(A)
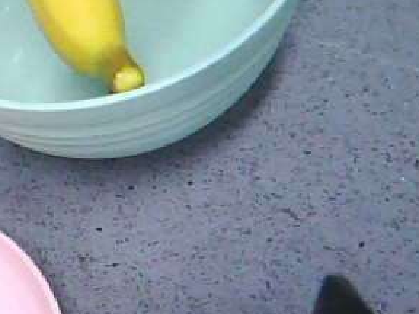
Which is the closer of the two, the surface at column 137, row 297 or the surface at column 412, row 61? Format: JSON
{"value": "surface at column 137, row 297"}
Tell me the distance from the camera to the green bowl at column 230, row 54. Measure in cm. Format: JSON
{"value_cm": 26.2}
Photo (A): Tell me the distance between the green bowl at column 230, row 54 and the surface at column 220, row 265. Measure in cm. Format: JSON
{"value_cm": 10.6}
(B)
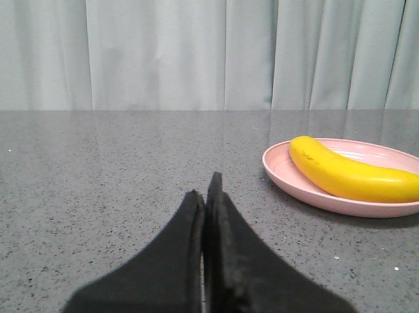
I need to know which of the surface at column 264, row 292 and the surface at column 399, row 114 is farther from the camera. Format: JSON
{"value": "surface at column 399, row 114"}
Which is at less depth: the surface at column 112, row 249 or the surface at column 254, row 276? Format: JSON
{"value": "surface at column 254, row 276"}
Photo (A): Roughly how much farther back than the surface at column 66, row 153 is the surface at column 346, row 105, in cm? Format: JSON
{"value_cm": 7.0}
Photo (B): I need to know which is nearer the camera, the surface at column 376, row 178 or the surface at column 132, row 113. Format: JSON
{"value": "surface at column 376, row 178"}
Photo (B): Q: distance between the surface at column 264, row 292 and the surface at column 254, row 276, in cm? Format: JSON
{"value_cm": 0.5}
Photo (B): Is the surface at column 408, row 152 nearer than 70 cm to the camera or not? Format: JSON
{"value": true}
